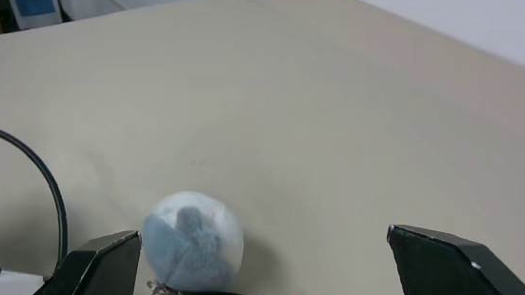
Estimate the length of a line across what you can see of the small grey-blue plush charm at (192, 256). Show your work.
Real size ≈ 6.8 cm
Opposite edges: (192, 192), (192, 291)
Apparent size = 291 − 192 = 99 px
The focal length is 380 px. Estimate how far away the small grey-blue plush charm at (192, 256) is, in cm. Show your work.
Distance = focal length × real size ÷ apparent size = 380 × 6.8 ÷ 99 = 26.1 cm
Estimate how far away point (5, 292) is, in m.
0.175
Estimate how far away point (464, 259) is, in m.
0.072
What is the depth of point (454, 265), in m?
0.074
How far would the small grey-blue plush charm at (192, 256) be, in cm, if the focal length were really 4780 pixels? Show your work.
Distance = focal length × real size ÷ apparent size = 4780 × 6.8 ÷ 99 = 328.3 cm
